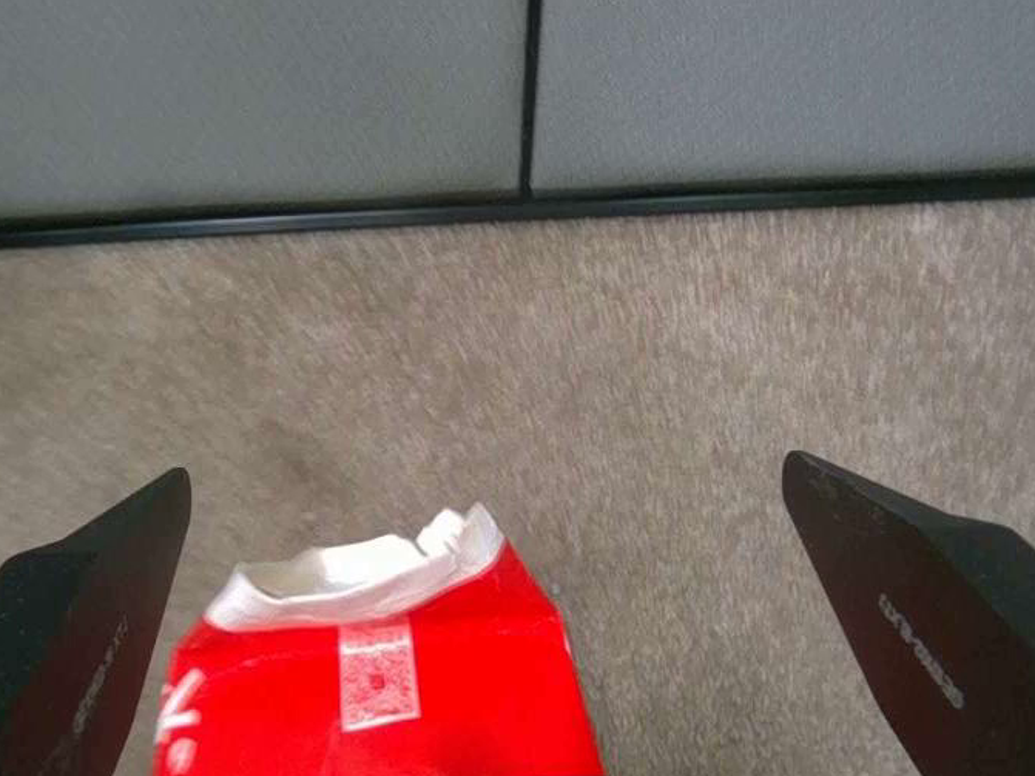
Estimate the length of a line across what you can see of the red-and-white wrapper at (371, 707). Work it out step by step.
Real span ≈ 15.5 cm
Edges: (154, 765), (569, 655)
Apparent span = √((569 - 154)² + (765 - 655)²) = 429 px
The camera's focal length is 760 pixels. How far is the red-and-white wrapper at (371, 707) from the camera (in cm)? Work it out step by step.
Distance = focal length × real span / apparent span = 760 × 15.5 / 429 = 27.5 cm
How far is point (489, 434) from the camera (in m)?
0.363
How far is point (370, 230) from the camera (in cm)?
42.9
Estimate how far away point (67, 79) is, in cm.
37.7
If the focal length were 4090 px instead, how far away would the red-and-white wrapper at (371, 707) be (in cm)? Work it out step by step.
Distance = focal length × real span / apparent span = 4090 × 15.5 / 429 = 147.8 cm
